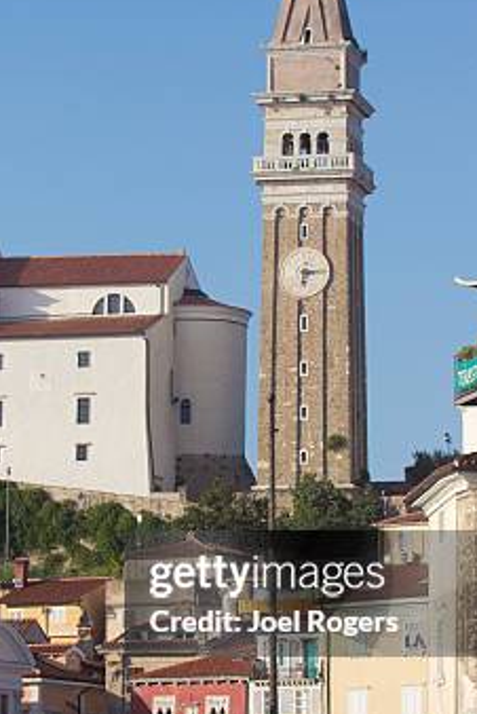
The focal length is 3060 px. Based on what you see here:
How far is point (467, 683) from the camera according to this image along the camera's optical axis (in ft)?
186

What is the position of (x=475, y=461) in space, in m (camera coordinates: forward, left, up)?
(57.48, -4.46, -1.96)

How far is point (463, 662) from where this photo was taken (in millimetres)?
56952

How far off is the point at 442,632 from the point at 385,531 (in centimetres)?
976

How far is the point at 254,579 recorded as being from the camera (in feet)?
120

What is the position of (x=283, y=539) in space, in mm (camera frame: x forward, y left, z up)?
(42393, -629, -2532)

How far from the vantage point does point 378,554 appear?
53.4 metres

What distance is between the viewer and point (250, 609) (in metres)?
45.1

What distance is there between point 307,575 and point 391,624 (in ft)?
113

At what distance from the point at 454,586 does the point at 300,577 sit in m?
22.0

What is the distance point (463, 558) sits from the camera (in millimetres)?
56934

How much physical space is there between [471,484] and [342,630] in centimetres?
1949

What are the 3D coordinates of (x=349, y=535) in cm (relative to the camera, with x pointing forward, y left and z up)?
(4377, -159, -255)

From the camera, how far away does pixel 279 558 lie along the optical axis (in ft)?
137

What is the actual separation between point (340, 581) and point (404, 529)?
41.5 m

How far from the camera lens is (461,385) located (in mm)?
57175

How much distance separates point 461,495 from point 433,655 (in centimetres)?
544

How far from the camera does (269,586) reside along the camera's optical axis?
3848cm
